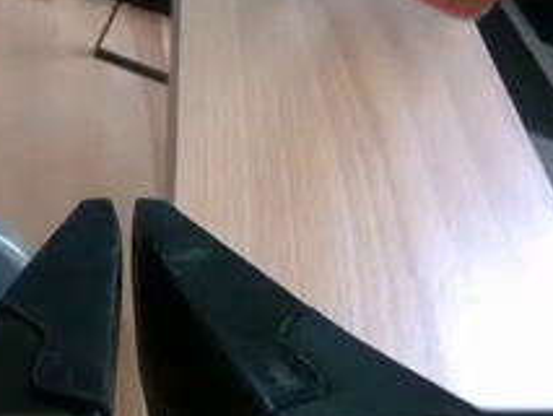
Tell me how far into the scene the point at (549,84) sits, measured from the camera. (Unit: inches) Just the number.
133.5

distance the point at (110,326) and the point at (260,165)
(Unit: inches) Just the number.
10.5

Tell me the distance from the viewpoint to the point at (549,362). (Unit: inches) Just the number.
13.6

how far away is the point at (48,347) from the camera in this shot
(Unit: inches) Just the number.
2.7

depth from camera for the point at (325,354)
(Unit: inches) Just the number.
2.8

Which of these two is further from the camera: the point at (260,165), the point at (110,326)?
point at (260,165)

